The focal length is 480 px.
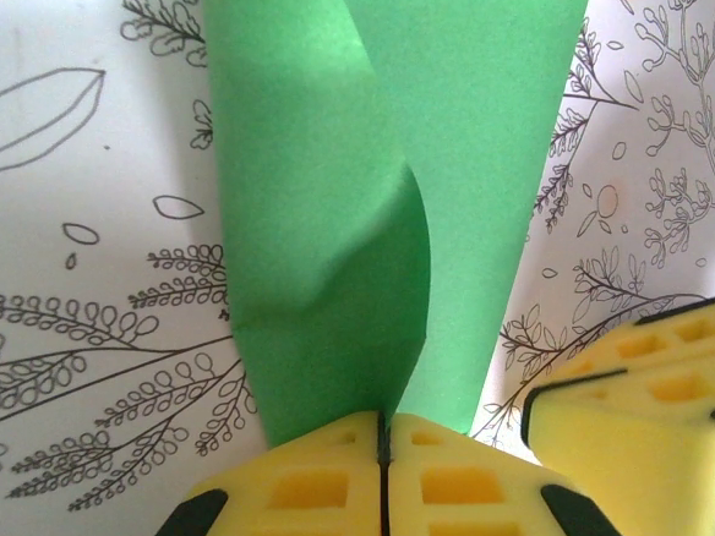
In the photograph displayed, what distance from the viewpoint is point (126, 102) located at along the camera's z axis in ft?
0.22

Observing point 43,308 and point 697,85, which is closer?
point 43,308

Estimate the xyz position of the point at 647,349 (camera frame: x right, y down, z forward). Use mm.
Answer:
(68, 19, 108)

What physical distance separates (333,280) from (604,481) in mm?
65

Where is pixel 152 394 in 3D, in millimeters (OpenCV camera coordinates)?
(-31, 19, 74)

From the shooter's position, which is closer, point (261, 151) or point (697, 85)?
point (261, 151)

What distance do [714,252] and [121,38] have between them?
18.2 centimetres

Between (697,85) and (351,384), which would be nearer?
(351,384)

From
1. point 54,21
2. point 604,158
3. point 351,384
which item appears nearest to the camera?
point 54,21

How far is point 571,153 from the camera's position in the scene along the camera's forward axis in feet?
0.37

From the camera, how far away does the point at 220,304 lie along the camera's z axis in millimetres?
77

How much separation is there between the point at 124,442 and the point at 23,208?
3.7cm

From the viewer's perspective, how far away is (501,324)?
0.362 feet

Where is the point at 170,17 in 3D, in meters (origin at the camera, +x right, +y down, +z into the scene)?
(-0.027, -0.036, 0.068)

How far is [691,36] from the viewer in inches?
5.23

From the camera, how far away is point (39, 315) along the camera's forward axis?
0.07 metres

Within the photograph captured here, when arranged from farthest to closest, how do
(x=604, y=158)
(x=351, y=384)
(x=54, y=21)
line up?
(x=604, y=158)
(x=351, y=384)
(x=54, y=21)

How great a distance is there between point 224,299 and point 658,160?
0.13 metres

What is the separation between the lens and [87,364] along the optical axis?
0.07 metres

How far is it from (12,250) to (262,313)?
0.03 meters

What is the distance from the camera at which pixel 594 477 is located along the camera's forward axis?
3.59 inches

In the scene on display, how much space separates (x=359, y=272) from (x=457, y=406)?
4.3cm

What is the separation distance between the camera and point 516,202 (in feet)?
0.33
